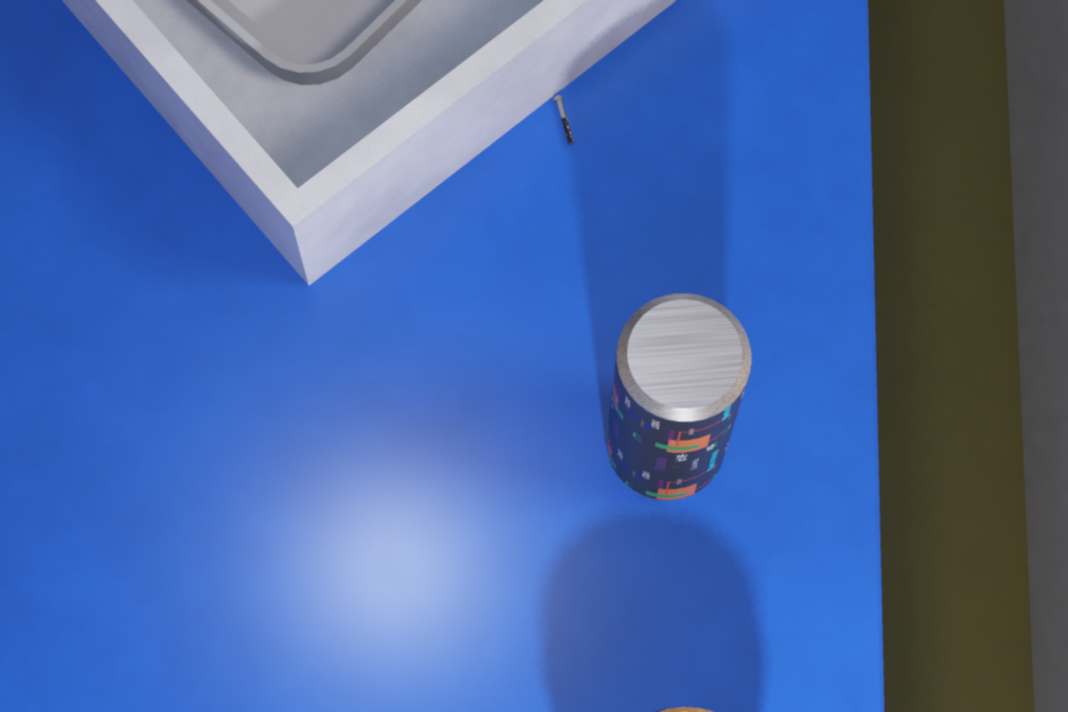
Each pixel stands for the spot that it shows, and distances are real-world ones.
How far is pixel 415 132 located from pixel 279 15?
0.132m

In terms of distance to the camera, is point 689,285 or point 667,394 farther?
point 689,285

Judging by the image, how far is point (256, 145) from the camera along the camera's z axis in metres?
0.994

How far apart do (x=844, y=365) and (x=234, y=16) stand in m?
0.329

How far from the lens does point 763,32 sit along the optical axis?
43.04 inches

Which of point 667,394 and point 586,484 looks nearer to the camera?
point 667,394

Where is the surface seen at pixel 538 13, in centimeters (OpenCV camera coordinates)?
(0.2, -15.0, 101.3)

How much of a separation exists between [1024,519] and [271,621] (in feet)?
3.199

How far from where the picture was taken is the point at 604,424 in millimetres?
1034

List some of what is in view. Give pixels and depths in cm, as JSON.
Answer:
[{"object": "can", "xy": [676, 394], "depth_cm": 89.8}]

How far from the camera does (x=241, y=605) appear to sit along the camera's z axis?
1009 mm

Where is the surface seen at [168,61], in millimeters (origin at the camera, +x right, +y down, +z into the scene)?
(-159, -128, 1006)

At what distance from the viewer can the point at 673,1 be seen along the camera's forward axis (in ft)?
3.599

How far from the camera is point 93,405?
40.80 inches

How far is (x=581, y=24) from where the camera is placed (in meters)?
1.035

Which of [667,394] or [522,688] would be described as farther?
[522,688]

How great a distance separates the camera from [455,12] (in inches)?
43.03

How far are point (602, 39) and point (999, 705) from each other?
2.953 ft
